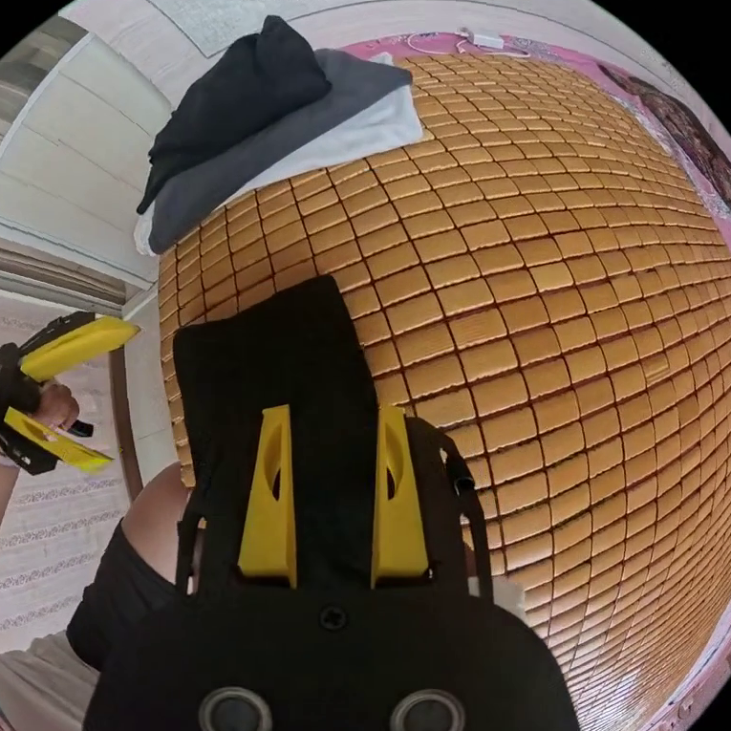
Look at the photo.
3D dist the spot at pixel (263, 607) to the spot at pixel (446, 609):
3.8 centimeters
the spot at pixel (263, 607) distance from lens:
3.6 centimeters
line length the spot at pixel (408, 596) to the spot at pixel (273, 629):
2.8 centimeters
